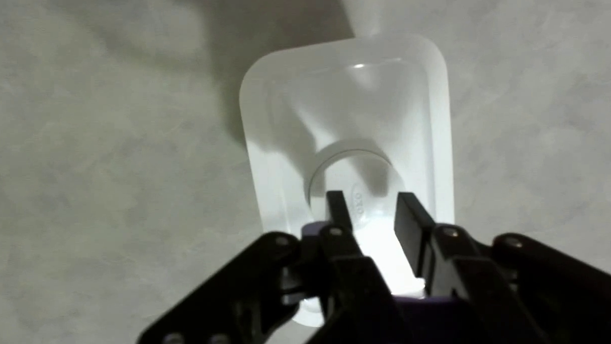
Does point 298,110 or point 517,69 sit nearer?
point 298,110

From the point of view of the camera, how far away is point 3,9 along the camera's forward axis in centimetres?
32.3

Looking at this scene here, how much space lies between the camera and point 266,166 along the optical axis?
197mm

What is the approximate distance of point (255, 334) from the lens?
0.10 m

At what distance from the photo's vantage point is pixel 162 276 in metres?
0.40

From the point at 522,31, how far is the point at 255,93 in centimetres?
28.0

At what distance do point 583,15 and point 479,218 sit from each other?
0.21 metres

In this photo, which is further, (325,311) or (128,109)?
(128,109)

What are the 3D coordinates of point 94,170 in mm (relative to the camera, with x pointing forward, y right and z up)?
(364, -207, 1)

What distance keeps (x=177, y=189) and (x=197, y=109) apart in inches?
3.29

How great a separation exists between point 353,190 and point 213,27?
0.22 meters

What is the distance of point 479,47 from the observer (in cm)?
33.8

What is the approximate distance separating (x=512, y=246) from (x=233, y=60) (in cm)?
28.5

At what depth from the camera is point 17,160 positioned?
360 mm

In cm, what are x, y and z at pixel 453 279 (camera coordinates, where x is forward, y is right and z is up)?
(10.3, 4.1, -3.0)

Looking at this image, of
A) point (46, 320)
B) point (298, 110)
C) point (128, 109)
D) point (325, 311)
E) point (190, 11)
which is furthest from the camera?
point (46, 320)

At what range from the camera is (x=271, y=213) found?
20.3 centimetres

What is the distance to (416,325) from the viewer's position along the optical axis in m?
0.09

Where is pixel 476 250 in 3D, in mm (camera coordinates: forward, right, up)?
(116, 54, -25)

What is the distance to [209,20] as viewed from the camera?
1.075 feet

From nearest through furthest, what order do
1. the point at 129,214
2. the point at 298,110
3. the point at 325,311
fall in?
1. the point at 325,311
2. the point at 298,110
3. the point at 129,214

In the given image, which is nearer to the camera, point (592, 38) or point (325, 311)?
point (325, 311)

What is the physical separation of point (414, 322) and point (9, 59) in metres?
0.40
